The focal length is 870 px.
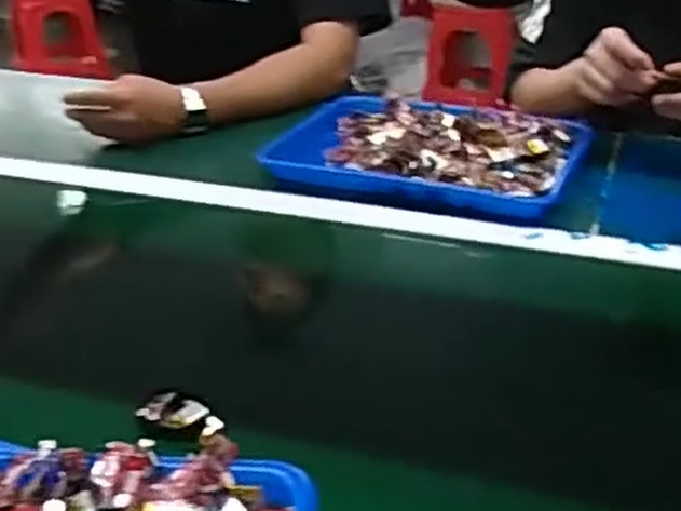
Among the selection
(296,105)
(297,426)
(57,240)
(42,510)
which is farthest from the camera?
(297,426)

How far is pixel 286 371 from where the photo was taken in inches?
63.01

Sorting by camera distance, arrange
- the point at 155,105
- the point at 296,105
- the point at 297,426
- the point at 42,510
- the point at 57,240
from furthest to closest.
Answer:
the point at 297,426, the point at 57,240, the point at 296,105, the point at 155,105, the point at 42,510

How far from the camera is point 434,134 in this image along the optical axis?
3.104 feet

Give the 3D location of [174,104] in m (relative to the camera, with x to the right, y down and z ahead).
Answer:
(-0.200, -0.183, 1.061)

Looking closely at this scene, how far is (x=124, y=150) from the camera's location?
109.3 cm

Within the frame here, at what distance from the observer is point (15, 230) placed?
1.412 meters

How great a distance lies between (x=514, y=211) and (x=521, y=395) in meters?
0.278

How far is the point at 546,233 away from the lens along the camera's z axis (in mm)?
807

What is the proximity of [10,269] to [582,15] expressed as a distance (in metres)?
0.963

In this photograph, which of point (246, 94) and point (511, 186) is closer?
point (511, 186)

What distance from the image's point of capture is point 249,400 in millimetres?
1593

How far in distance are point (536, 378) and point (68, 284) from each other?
839 mm

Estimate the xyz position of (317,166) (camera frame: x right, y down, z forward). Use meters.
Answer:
(-0.024, -0.098, 0.955)

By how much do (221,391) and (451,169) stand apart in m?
0.826

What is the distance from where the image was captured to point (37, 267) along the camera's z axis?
4.744ft

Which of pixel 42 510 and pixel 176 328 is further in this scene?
pixel 176 328

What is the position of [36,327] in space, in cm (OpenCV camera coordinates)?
(-50.1, 11.9, 147.7)

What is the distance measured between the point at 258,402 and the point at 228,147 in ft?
2.036

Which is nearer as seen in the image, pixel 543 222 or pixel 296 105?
pixel 543 222

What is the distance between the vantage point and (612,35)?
0.892 meters

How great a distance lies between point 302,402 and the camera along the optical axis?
5.284 feet

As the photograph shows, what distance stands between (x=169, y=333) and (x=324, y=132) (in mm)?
647
